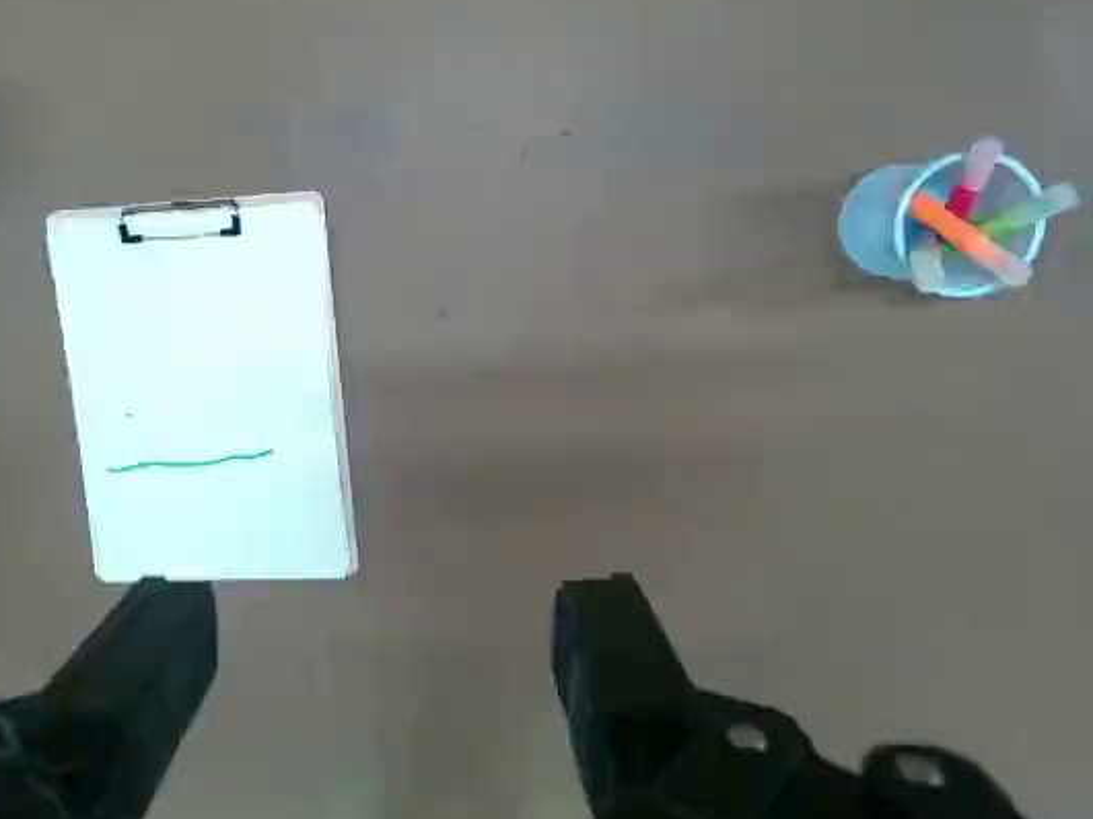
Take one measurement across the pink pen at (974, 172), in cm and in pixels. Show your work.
Real size ≈ 5.2 cm
Edges: (953, 213), (992, 139)
Size in pixels = √((992 - 953)² + (213 - 139)²) = 84 px
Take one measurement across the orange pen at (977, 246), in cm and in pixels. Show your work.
Real size ≈ 8.2 cm
Edges: (913, 199), (1026, 282)
Size in pixels = √((1026 - 913)² + (282 - 199)²) = 140 px
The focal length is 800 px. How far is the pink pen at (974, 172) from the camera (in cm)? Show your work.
Distance from the camera = focal length × real size / size in pixels = 800 × 5.2 / 84 = 49.5 cm
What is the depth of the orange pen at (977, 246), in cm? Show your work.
Distance from the camera = focal length × real size / size in pixels = 800 × 8.2 / 140 = 46.9 cm
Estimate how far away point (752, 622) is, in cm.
63.8
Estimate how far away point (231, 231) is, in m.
0.608
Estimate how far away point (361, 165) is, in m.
0.598
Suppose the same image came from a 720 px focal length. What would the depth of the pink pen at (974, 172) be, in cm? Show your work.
Distance from the camera = focal length × real size / size in pixels = 720 × 5.2 / 84 = 44.6 cm
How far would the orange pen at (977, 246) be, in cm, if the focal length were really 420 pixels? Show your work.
Distance from the camera = focal length × real size / size in pixels = 420 × 8.2 / 140 = 24.6 cm
